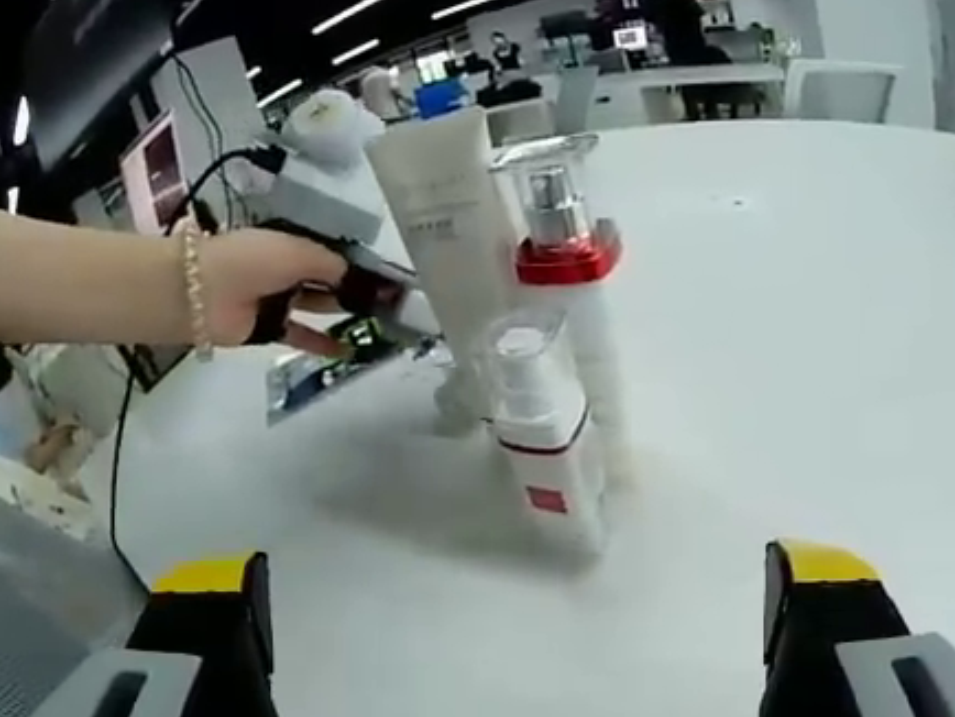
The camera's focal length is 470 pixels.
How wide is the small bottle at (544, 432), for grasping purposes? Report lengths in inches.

approximately 1.3 inches

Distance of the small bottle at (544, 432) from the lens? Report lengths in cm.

approximately 15.2 centimetres

